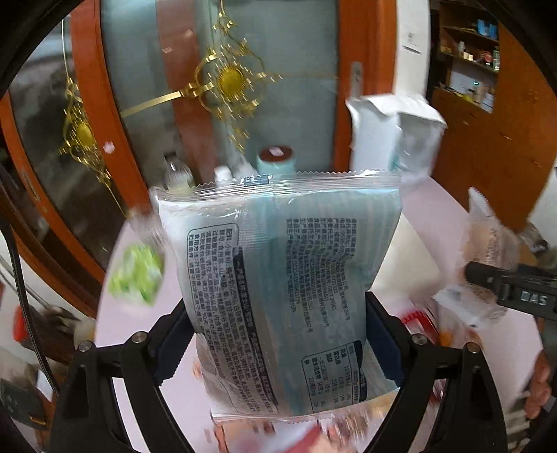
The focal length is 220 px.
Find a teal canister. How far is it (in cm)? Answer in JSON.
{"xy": [273, 159], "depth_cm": 50.6}
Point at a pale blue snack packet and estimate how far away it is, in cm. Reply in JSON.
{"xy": [279, 260], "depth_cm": 8.7}
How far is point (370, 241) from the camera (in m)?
0.090
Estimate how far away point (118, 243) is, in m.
0.521
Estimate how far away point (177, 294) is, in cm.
41.0
